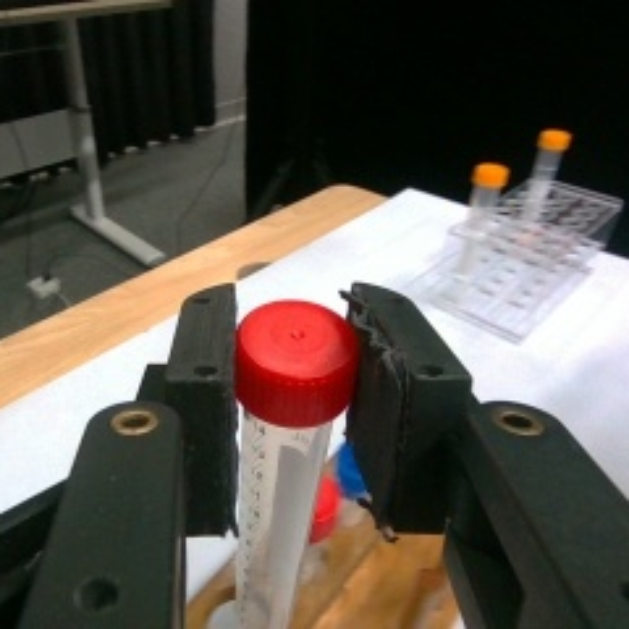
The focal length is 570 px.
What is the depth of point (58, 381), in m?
0.406
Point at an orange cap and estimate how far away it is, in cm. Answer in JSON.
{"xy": [491, 174], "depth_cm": 41.6}
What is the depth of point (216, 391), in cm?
7.4
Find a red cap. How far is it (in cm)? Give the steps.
Location: (297, 347)
Edges: (297, 302), (297, 425)
Span in pixels = 425 - 302 = 123 px
Actual span ≈ 2.0 cm
Distance from the camera = focal length × actual span / span in pixels = 570 × 2.0 / 123 = 9.3 cm
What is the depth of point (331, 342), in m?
0.087
